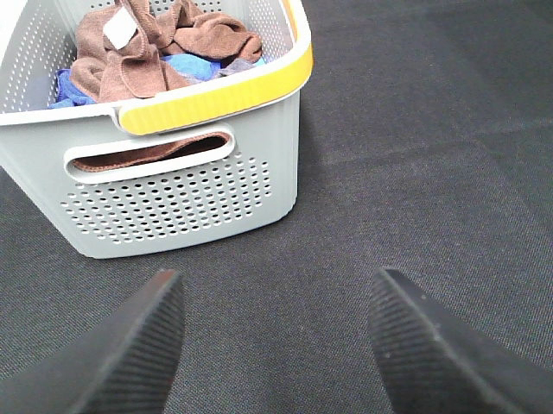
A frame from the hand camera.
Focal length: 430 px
Prompt: What is the crumpled reddish-brown towel at column 130, row 69's position relative to the fingertips, in the tool frame?
A) 14 cm left / 3 cm down / 34 cm forward
B) 14 cm right / 3 cm down / 34 cm forward
C) 14 cm left / 3 cm up / 34 cm forward
D) 14 cm right / 3 cm up / 34 cm forward
Response: C

